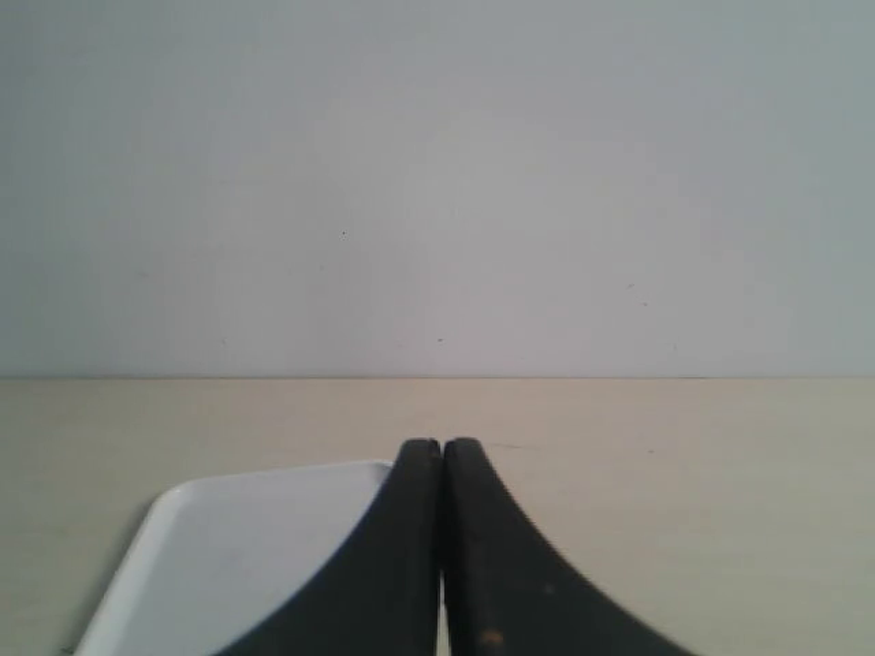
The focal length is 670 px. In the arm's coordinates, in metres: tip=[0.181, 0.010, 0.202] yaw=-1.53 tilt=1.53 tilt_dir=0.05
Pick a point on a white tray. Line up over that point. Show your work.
White tray: at (233, 547)
Where the gripper would land: below the picture
Offset right in the picture ≈ -0.162 m
Offset up in the picture ≈ 0.282 m
Picture right, in the arm's axes = (cos(yaw), sin(yaw)) = (cos(-1.53), sin(-1.53)) = (0.041, -0.999)
Picture up, in the arm's axes = (-sin(yaw), cos(yaw)) = (0.999, 0.041)
Move = offset right · picture right + offset up · picture up = -0.162 · (0.041, -0.999) + 0.282 · (0.999, 0.041) = (0.275, 0.173) m
Target = tip + move = (0.181, 0.010) + (0.275, 0.173) = (0.456, 0.183) m
Distance to move = √(0.275² + 0.173²) = 0.325 m
Lined up already (within 0.02 m)? 0.325 ≥ 0.02, so no
